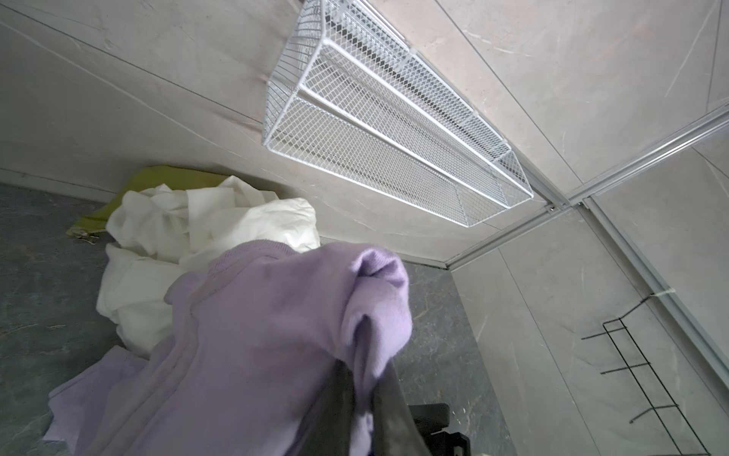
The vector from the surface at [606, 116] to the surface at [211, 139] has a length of 29.6 inches.
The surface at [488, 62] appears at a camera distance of 14.9 inches.
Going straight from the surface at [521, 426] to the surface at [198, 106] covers 42.8 inches.
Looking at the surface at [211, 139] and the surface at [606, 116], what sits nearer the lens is the surface at [211, 139].
